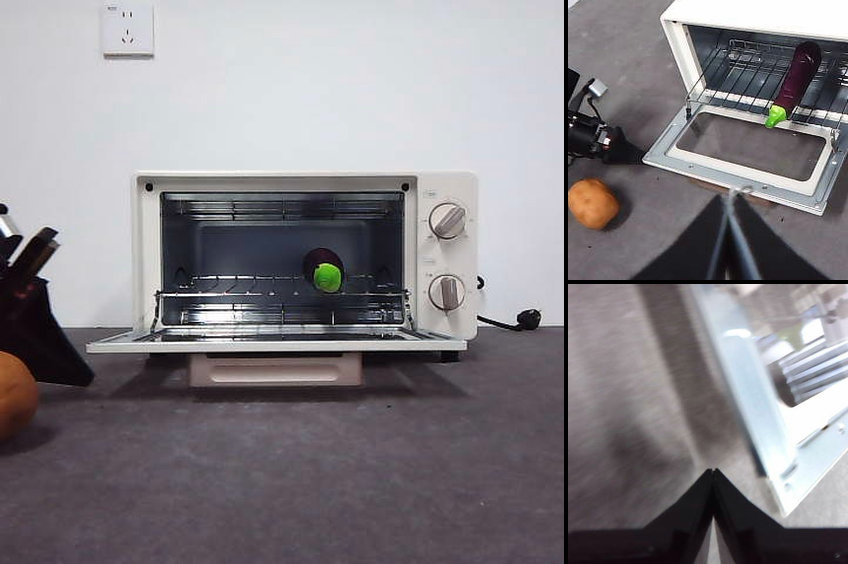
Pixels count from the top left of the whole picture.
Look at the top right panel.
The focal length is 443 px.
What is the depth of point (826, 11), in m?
0.583
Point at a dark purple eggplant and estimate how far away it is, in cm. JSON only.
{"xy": [801, 74], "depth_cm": 64.5}
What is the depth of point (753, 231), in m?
0.104
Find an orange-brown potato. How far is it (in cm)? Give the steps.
Location: (592, 204)
Edge pixels: (576, 181), (607, 223)
Size in the image = sqrt((607 - 576)^2 + (223 - 181)^2) = 52 px
Physical size ≈ 8.0 cm
Distance = focal length * physical size / size in the image = 443 * 8.0 / 52 = 68.2 cm
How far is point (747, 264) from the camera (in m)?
0.090
